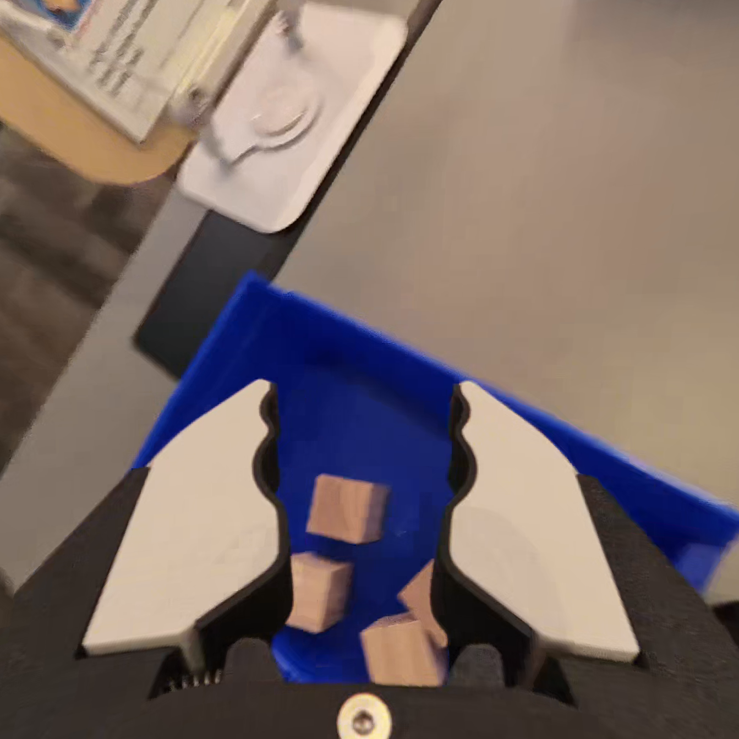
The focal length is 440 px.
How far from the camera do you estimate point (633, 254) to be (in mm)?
307

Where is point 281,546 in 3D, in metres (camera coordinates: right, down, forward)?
(-0.015, 0.030, 0.072)

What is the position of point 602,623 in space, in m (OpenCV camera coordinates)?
(0.034, 0.037, 0.061)

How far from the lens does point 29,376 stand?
165.7 cm

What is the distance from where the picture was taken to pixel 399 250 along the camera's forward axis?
37.2 centimetres

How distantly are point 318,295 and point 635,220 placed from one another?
239mm

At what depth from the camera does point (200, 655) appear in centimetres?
5.9

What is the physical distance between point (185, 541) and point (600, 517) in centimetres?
7.4

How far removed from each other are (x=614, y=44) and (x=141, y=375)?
0.482 metres

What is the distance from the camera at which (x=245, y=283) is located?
11.16 inches

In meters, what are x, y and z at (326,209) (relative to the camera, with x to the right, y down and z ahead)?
(-0.038, -0.138, 0.410)

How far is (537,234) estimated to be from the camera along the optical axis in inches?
13.17

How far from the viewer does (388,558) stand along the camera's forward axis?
0.301m

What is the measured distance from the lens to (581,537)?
0.246 feet

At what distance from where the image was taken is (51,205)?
6.164 feet
